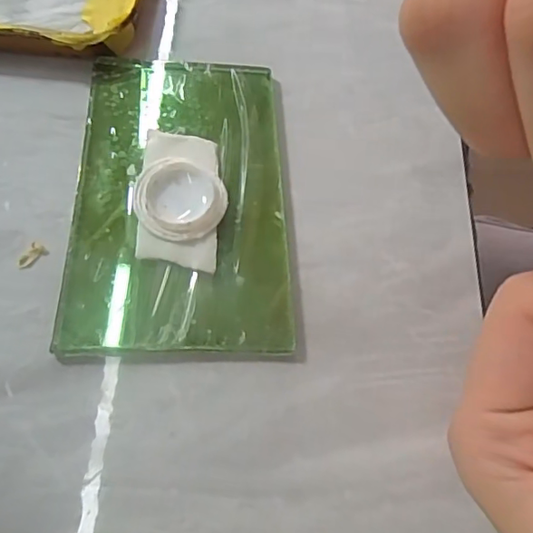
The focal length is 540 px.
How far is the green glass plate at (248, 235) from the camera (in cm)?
17.3
